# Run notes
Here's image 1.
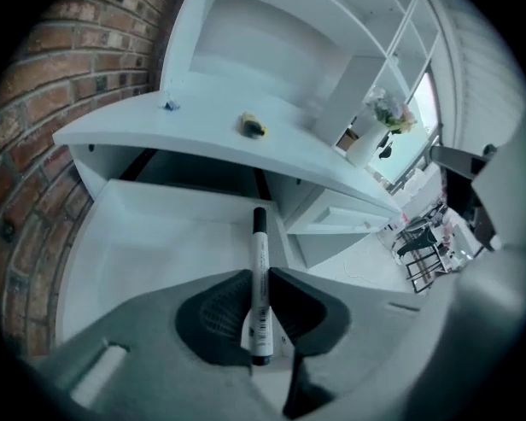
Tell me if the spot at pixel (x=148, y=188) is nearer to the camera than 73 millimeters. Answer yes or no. no
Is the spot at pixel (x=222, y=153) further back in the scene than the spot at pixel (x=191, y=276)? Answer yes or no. no
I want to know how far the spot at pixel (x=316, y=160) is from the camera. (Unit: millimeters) 215
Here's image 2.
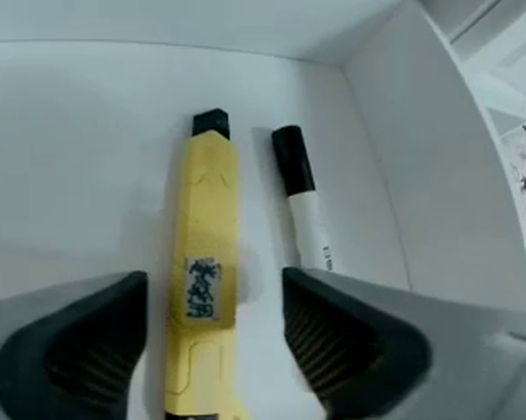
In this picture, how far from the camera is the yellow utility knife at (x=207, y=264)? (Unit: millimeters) 106
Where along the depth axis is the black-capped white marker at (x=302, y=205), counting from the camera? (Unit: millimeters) 141
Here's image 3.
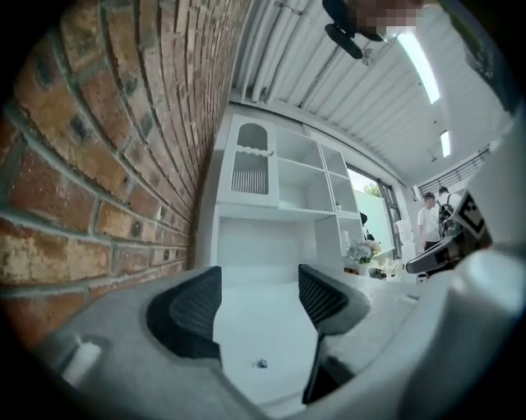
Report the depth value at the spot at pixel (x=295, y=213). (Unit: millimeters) 669
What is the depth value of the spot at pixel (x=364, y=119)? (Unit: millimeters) 1437
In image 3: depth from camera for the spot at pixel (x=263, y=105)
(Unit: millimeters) 1280
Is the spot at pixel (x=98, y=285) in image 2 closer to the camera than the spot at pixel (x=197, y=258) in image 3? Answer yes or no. yes
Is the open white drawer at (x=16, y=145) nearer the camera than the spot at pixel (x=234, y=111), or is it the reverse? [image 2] open white drawer at (x=16, y=145)
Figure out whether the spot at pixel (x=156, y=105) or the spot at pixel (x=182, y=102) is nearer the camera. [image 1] spot at pixel (x=156, y=105)
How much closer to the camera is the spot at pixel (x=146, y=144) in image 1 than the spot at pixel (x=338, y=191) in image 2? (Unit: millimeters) 73
